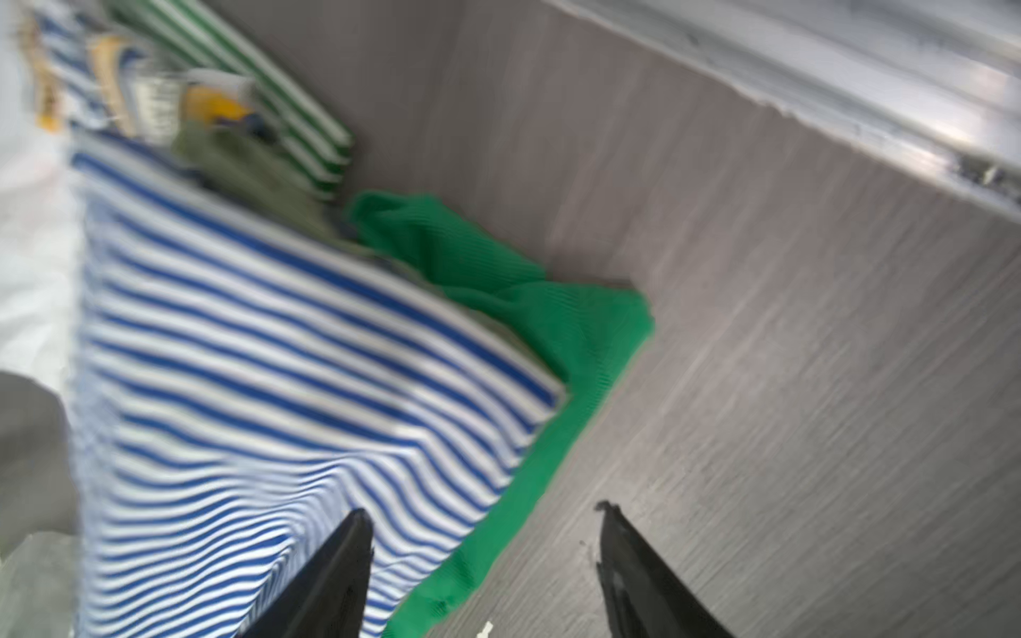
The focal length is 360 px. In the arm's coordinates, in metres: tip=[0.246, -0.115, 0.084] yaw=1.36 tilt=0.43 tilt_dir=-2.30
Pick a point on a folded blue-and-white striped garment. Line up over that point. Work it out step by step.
Folded blue-and-white striped garment: at (276, 359)
Going straight down, the gripper lands at: (560, 404)
Gap right in the image ~ -0.080 m
Gap up in the image ~ 0.032 m
Image right, in the arm's axes = (cos(yaw), sin(yaw)) = (cos(1.36), sin(1.36)) = (0.209, 0.978)
Image up, in the arm's axes = (-sin(yaw), cos(yaw)) = (-0.978, 0.209)
Move = gap right * image right + gap up * image up = -0.080 * (0.209, 0.978) + 0.032 * (-0.978, 0.209) = (-0.048, -0.072) m
New position = tip + move = (0.246, -0.115) + (-0.048, -0.072) = (0.198, -0.187) m
Length of the move = sqrt((-0.048)**2 + (-0.072)**2) = 0.087 m
Lined up before moving (within 0.02 m)? 0.087 >= 0.02, so no
